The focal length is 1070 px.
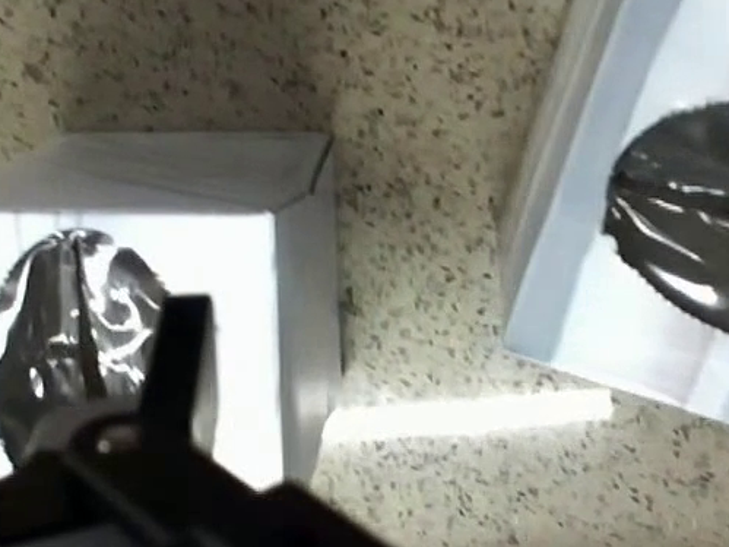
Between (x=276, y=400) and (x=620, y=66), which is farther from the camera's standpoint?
(x=276, y=400)

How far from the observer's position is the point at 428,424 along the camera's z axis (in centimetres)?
45.0

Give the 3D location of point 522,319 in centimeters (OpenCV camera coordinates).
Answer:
(4.3, 1.2, 29.6)

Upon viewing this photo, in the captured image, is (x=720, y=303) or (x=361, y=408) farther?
(x=361, y=408)

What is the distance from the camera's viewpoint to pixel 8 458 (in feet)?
1.061

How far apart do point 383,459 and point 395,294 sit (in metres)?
0.074

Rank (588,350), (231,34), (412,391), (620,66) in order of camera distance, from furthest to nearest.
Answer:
(412,391) > (231,34) > (588,350) > (620,66)

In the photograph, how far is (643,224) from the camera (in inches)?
11.24

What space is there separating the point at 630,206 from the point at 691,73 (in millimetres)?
37

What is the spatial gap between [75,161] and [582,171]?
7.16 inches

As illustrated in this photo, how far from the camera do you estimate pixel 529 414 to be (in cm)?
44.4

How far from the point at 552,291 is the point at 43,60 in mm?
239

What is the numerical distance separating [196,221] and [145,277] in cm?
2.2

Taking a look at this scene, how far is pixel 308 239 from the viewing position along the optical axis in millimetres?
354

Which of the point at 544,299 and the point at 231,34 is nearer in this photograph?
the point at 544,299

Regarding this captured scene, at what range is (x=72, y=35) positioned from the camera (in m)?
0.418

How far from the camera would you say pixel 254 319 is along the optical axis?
11.94 inches

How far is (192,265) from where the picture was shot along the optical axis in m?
0.300

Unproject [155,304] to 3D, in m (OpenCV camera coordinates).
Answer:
(-0.060, 0.009, 0.304)

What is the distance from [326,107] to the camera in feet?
1.363

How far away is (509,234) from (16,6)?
213mm

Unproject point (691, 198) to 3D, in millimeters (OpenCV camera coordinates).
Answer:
(85, -20, 282)

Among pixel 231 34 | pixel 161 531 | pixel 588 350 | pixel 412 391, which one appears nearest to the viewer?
pixel 161 531
